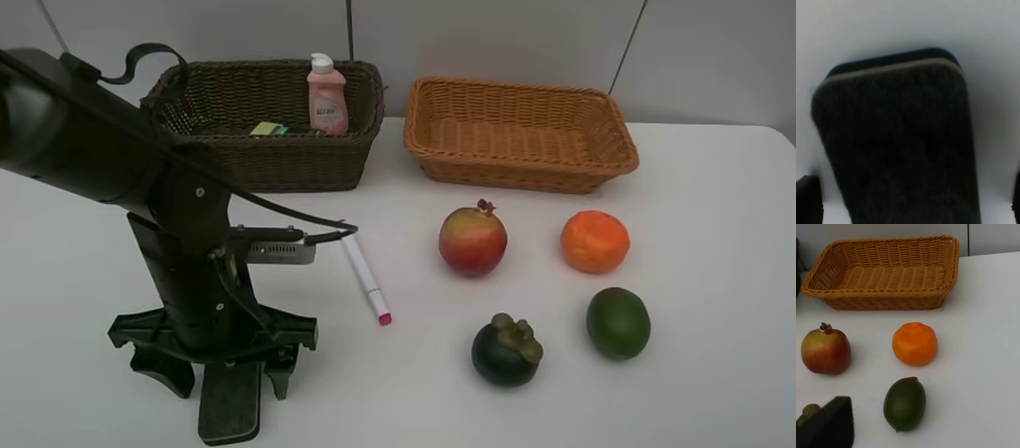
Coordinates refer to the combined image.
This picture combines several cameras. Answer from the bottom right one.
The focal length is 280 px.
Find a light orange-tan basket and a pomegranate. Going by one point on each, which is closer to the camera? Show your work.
Light orange-tan basket: at (877, 301), depth ≈ 53.2 cm
Pomegranate: at (826, 350), depth ≈ 42.4 cm
Depths: 42.4 < 53.2
Answer: pomegranate
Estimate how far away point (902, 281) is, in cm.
63.0
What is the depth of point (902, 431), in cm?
37.0
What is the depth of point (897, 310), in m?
0.564
